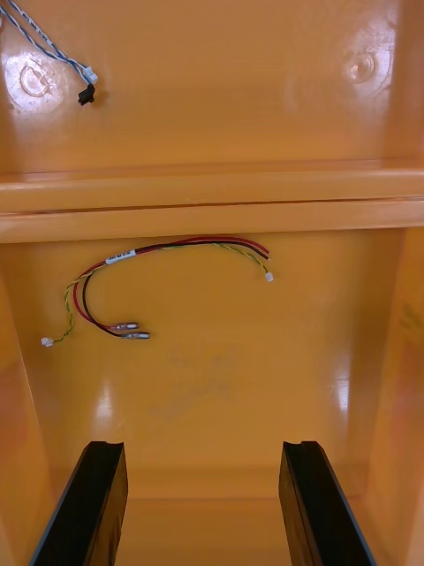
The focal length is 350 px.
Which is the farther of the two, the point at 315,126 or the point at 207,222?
the point at 315,126

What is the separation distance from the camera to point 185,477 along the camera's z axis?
328 millimetres

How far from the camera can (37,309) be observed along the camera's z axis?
27.4cm

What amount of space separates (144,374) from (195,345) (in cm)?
5.1

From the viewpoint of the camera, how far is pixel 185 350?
0.285m

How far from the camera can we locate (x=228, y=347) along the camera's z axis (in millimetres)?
283

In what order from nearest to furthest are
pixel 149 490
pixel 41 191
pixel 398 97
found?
pixel 41 191 < pixel 398 97 < pixel 149 490

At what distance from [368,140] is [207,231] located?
136 mm

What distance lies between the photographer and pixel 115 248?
258 mm

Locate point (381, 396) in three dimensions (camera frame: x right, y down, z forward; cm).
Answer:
(15.0, 9.7, 29.4)

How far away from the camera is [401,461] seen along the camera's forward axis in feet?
0.878

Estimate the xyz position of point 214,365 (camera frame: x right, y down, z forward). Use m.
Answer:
(0.008, 0.069, 0.289)

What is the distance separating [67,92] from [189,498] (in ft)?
1.178

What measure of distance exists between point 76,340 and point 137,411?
0.083 m

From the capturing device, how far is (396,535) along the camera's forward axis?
280 mm

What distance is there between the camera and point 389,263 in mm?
260

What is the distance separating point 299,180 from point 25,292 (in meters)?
0.217

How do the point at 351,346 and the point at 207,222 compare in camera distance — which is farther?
the point at 351,346

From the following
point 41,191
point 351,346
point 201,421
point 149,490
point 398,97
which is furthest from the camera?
point 149,490

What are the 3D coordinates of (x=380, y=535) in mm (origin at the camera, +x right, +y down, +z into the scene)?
(155, 223, 304)

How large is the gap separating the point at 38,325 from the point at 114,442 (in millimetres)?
127

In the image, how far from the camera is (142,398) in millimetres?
300
